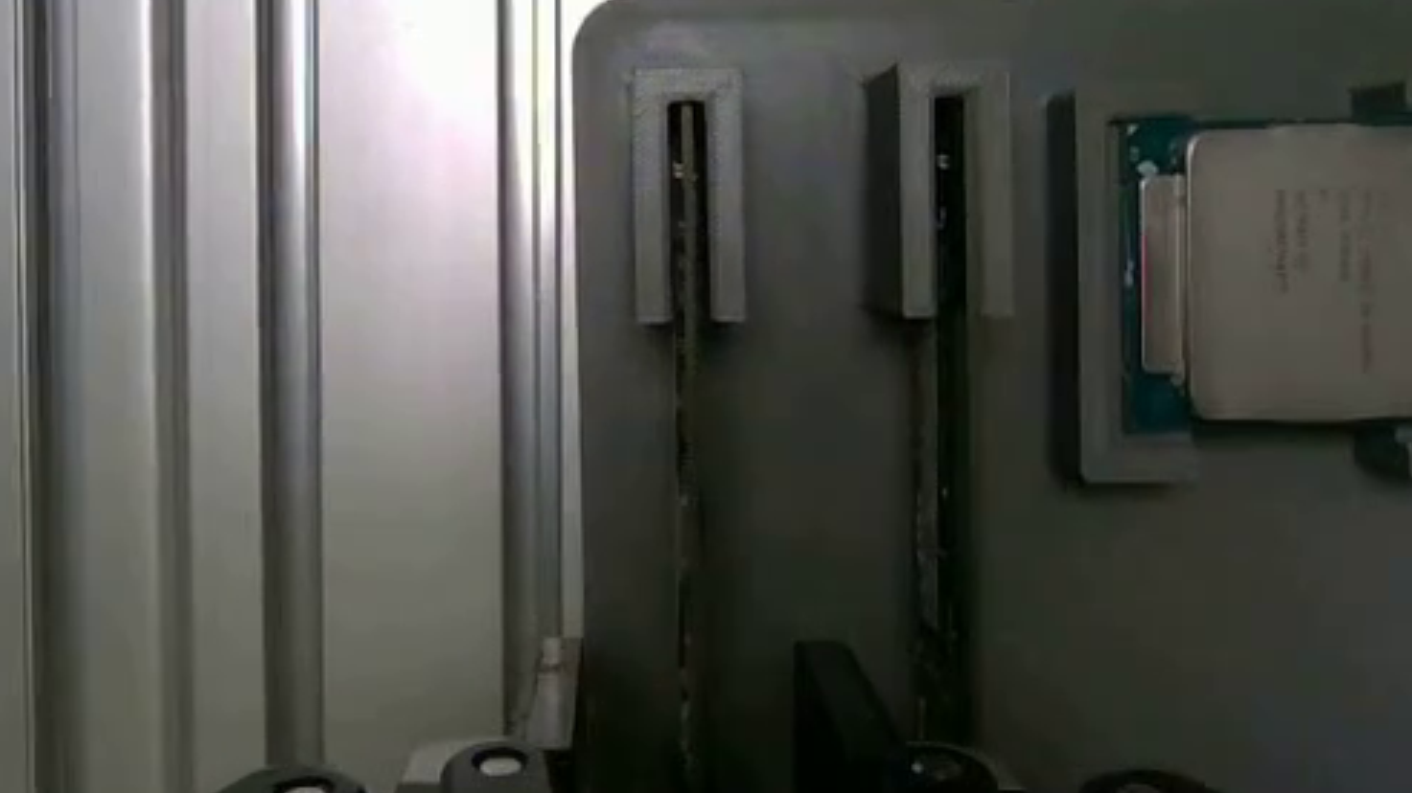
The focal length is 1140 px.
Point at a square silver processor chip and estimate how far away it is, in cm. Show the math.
Pixel: (1307, 268)
Endpoints: (1319, 124), (1319, 420)
Span in the image = 420 − 124 = 296 px
Actual span ≈ 4.2 cm
Distance from the camera = focal length × actual span / span in the image = 1140 × 4.2 / 296 = 16.2 cm
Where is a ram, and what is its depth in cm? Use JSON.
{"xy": [682, 409], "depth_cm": 16.9}
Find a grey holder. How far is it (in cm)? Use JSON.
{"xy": [841, 122], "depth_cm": 17.5}
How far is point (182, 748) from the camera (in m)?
0.187
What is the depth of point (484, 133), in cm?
18.4
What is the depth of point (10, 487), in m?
0.187
